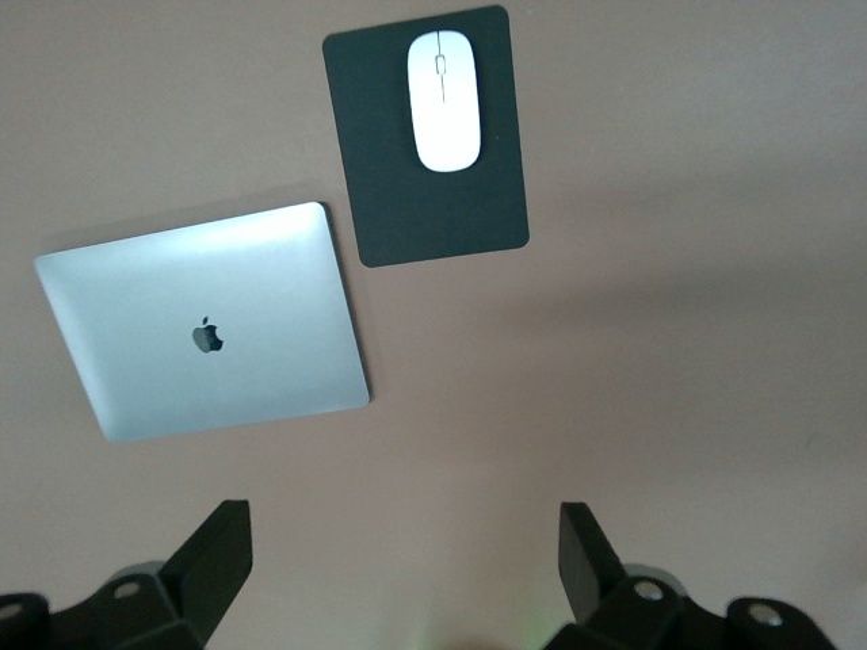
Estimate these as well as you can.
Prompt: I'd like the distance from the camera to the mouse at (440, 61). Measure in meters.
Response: 0.440 meters

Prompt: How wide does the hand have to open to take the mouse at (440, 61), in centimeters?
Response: 5.7 centimeters

